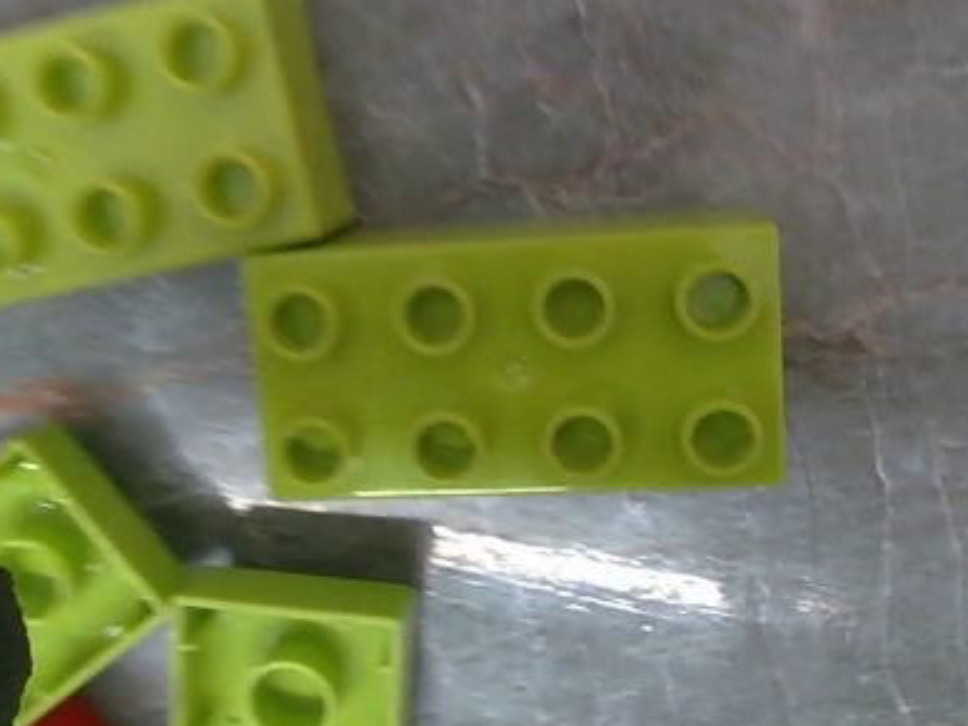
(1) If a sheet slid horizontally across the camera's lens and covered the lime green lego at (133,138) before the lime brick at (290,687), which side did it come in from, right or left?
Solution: left
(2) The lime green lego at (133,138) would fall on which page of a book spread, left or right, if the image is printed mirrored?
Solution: right
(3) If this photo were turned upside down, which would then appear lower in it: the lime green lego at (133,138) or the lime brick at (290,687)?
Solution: the lime green lego
